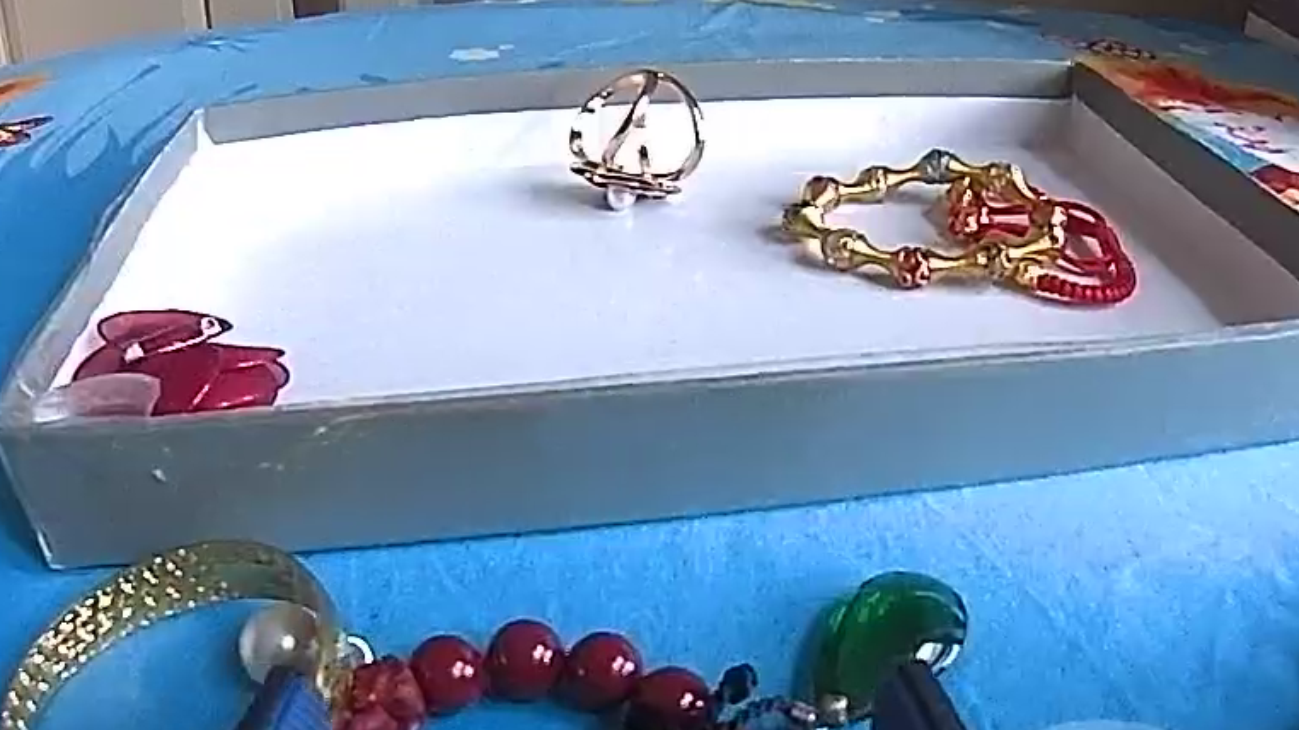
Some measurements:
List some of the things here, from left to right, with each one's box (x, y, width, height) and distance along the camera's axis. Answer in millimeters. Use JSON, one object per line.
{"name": "gold ring", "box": [568, 68, 138, 142], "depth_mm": 282}
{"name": "gold red bracelet", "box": [782, 148, 355, 159], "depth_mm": 264}
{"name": "green gemstone pendant", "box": [808, 571, 160, 154], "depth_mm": 161}

